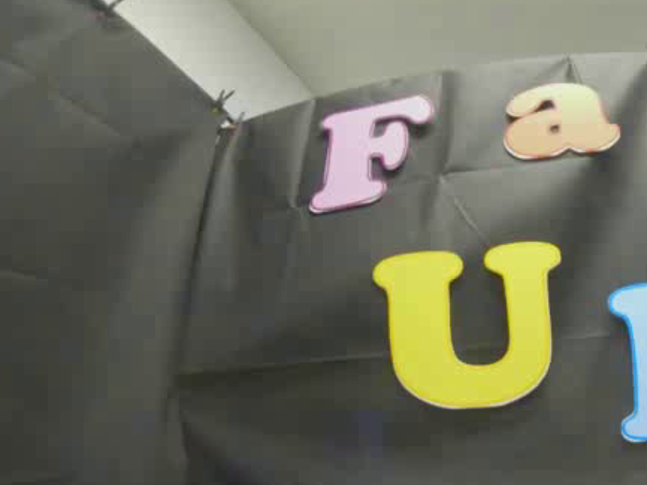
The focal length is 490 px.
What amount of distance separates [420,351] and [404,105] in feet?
2.416

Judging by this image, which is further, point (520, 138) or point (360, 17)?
point (360, 17)

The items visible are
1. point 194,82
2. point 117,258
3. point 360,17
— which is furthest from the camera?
point 360,17

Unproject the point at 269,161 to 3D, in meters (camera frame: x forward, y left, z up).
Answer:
(1.351, 0.164, 0.260)

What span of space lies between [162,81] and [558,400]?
1.375m

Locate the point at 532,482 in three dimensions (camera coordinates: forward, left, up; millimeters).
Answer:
(658, -338, -466)

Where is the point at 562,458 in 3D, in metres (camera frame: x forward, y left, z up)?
(0.651, -0.390, -0.415)

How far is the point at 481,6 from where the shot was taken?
2.323m

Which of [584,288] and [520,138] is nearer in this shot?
[584,288]

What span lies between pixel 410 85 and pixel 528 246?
0.672m

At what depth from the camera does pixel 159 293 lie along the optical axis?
3.780ft

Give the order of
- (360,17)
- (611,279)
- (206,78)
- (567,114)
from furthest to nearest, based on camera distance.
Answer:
(360,17) → (206,78) → (567,114) → (611,279)

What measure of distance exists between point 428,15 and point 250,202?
198.5cm

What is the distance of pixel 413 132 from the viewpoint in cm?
115.1

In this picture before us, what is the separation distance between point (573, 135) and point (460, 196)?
0.296 meters

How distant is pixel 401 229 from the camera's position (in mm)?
1014

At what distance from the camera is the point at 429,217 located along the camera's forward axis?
3.266ft

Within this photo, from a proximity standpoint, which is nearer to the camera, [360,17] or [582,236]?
[582,236]

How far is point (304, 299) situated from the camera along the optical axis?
104.4cm

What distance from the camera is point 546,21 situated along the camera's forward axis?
2.216 m

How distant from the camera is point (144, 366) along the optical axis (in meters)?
1.040

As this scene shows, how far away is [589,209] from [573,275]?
0.550ft

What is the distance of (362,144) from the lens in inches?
47.43
